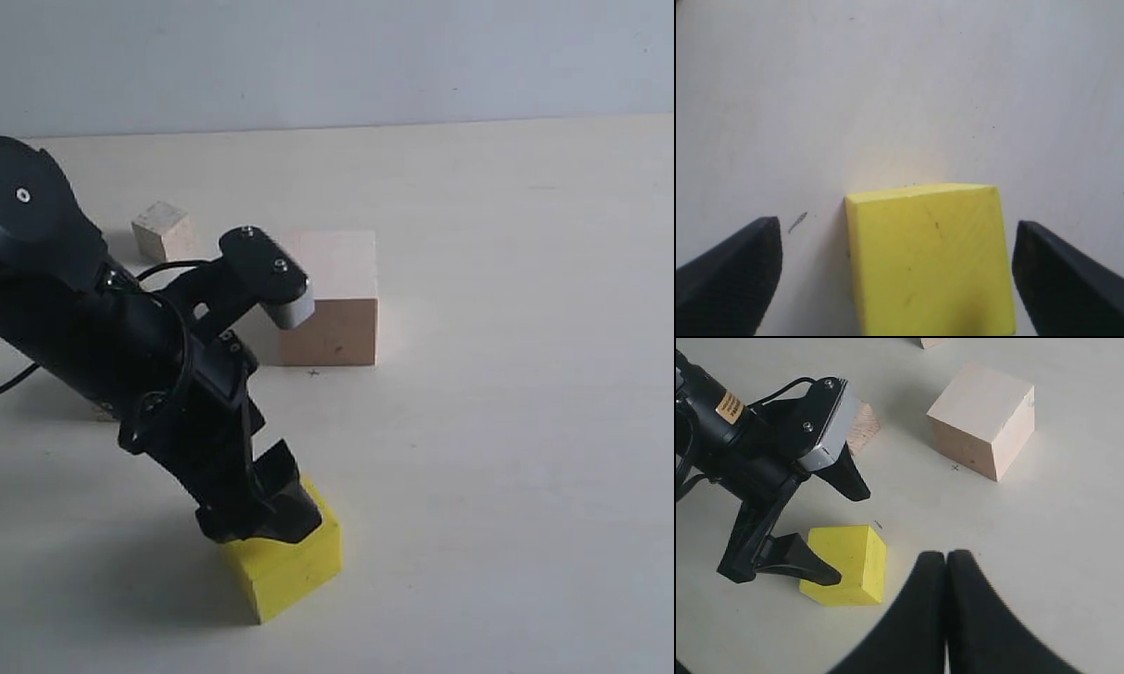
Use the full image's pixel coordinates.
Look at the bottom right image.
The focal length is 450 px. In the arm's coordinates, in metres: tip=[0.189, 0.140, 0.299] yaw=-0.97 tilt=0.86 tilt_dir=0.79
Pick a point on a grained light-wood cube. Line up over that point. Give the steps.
Grained light-wood cube: pixel (865, 426)
Spot straight below the gripper: (1012, 665)
Error right in the picture ≈ -0.155 m
Error up in the picture ≈ 0.257 m
Picture right, in the arm's axes = (cos(yaw), sin(yaw)) = (cos(-0.97), sin(-0.97)) = (0.565, -0.825)
Picture up, in the arm's axes = (-sin(yaw), cos(yaw)) = (0.825, 0.565)
Move = error right × picture right + error up × picture up = -0.155 × (0.565, -0.825) + 0.257 × (0.825, 0.565) = (0.124, 0.273) m
Goal = tip + move = (0.189, 0.140) + (0.124, 0.273) = (0.313, 0.413) m
Distance to move = √(0.124² + 0.273²) = 0.300 m
Lined up before the move (within 0.02 m)? 0.300 ≥ 0.02, so no
